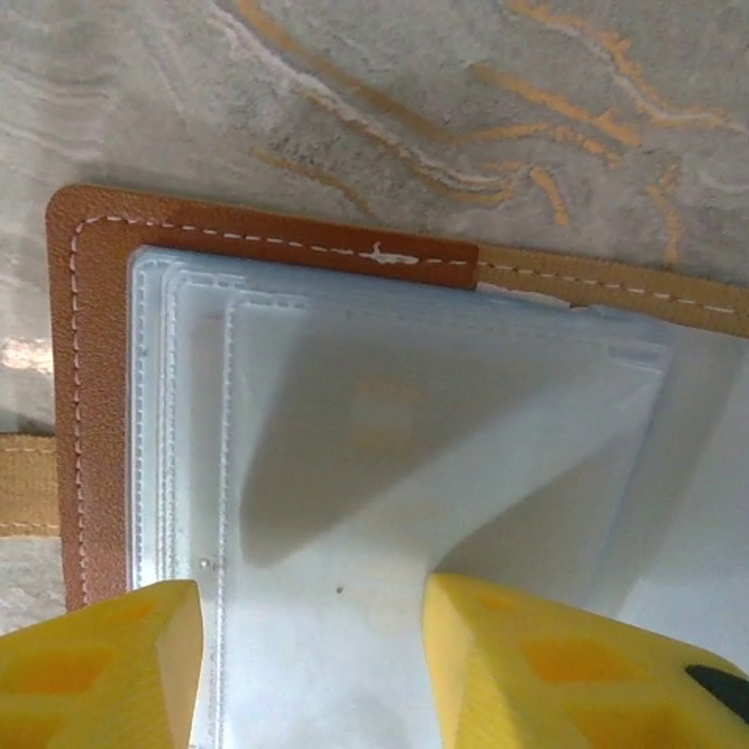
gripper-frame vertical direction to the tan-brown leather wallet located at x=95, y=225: up
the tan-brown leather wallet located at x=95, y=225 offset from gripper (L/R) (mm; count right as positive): -30
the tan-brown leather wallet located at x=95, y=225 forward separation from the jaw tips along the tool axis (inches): 0.6
